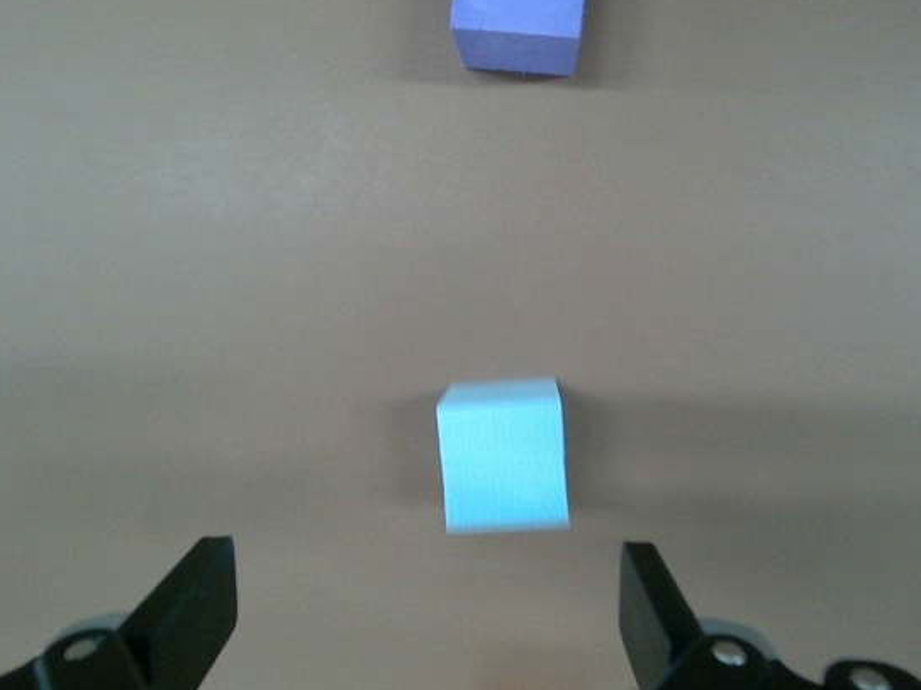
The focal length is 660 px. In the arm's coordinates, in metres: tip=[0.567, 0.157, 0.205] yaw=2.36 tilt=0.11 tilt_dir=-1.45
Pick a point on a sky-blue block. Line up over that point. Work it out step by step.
Sky-blue block: at (501, 426)
Where the gripper would land: (478, 431)
Gap right in the image ~ 0.011 m
Gap up in the image ~ 0.003 m
Image right, in the arm's axes = (cos(yaw), sin(yaw)) = (cos(2.36), sin(2.36)) = (-0.710, 0.704)
Image up, in the arm's axes = (-sin(yaw), cos(yaw)) = (-0.704, -0.710)
Move = gap right * image right + gap up * image up = 0.011 * (-0.710, 0.704) + 0.003 * (-0.704, -0.710) = (-0.010, 0.006) m
Goal = tip + move = (0.567, 0.157) + (-0.010, 0.006) = (0.557, 0.163) m
Distance to move = sqrt((-0.010)**2 + 0.006**2) = 0.012 m
Lined up before the move (within 0.02 m)? 0.012 < 0.02, so yes
